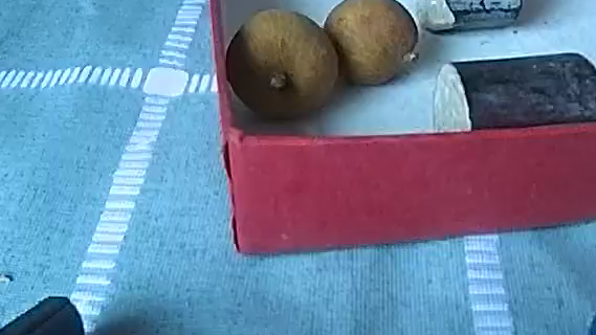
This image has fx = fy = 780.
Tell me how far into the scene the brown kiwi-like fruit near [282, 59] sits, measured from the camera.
19.4 cm

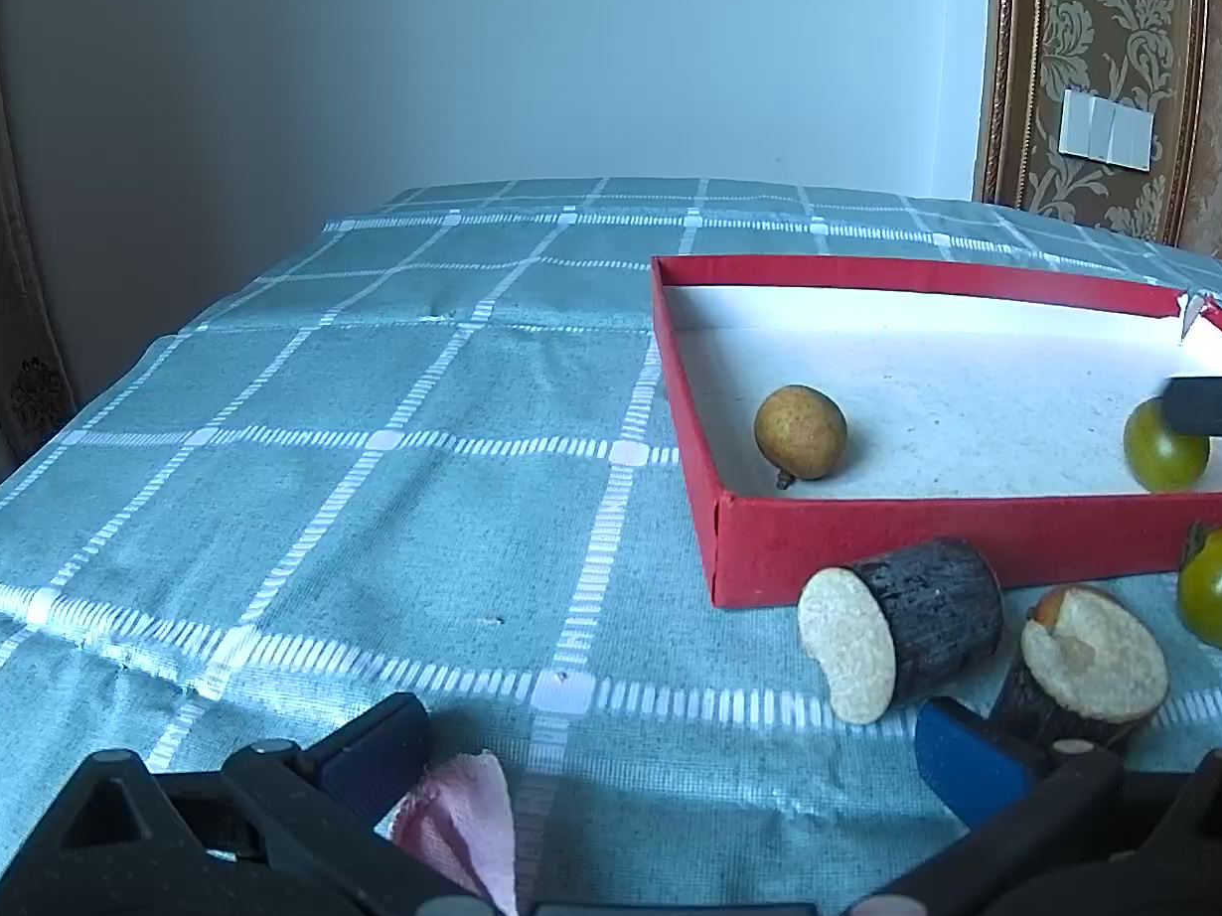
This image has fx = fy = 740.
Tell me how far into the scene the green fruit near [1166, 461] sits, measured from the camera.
21.3 cm

